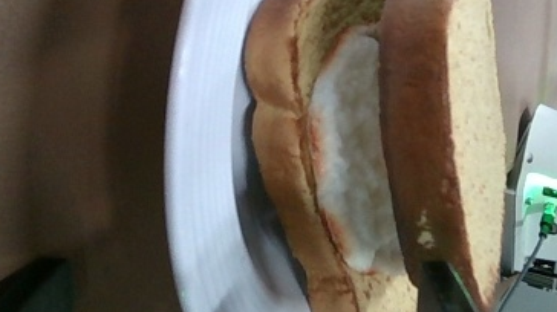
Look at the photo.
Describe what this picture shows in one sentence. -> A sandwich with a pale white filling between bread slices sits on a white plate on a brown surface, with a white device with a green light at the right edge.
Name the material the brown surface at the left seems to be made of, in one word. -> Wood
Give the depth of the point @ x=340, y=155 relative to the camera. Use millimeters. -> 188 mm
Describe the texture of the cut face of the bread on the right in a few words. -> Porous with small brown specks
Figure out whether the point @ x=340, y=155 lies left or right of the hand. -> Right
